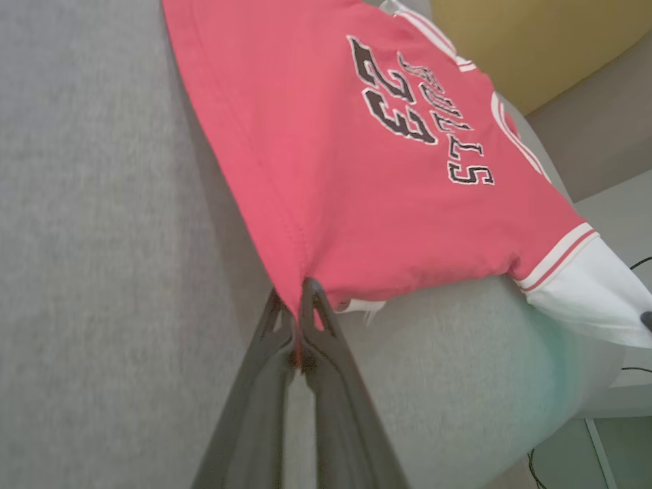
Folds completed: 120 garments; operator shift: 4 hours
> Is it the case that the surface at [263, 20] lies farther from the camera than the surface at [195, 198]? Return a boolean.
True
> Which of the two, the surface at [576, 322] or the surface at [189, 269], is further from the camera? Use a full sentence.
Of the pair the surface at [576, 322] and the surface at [189, 269], the one farther out is the surface at [576, 322].
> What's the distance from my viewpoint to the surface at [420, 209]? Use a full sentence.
In camera coordinates, the surface at [420, 209] has a depth of 23.6 cm.
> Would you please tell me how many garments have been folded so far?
So far, 120 garments have been folded.
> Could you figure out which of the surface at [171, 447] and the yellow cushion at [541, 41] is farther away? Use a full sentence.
Looking at the surface at [171, 447] and the yellow cushion at [541, 41], the one further back is the yellow cushion at [541, 41].
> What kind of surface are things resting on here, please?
A grey fabric surface
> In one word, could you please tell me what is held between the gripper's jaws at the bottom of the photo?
Shirt
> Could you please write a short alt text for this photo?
A gripper pinches the edge of a red Bulls shirt with the number 23 on it.
